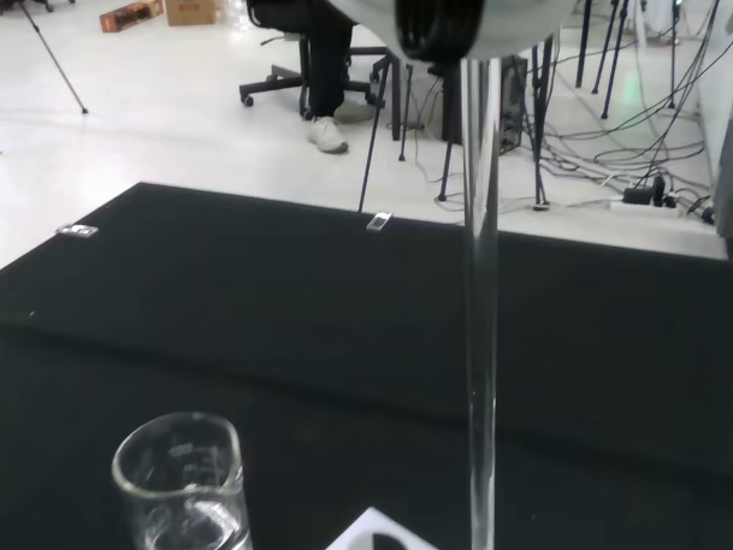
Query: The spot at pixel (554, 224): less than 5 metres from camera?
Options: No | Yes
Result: Yes
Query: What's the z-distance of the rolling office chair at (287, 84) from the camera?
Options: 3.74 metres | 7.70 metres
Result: 3.74 metres
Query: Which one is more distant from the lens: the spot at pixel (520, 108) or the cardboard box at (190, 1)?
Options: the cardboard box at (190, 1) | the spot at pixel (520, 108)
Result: the cardboard box at (190, 1)
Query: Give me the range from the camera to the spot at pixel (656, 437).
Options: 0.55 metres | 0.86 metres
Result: 0.55 metres
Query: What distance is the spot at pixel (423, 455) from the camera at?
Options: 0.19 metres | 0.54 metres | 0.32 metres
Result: 0.54 metres
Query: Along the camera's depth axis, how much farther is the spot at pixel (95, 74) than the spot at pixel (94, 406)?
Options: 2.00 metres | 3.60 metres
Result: 3.60 metres
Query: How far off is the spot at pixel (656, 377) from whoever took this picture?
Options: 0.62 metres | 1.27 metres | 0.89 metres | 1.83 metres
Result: 0.62 metres
